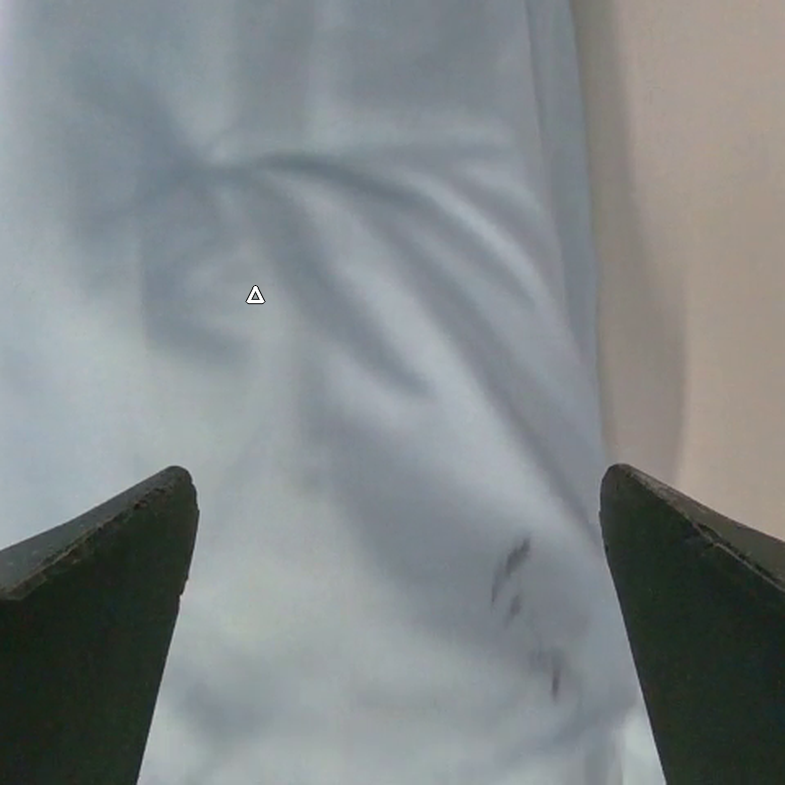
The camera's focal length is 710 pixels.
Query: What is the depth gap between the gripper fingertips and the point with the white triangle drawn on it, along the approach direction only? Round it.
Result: Around 3 in forward.
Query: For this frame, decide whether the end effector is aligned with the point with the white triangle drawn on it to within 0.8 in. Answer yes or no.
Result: No
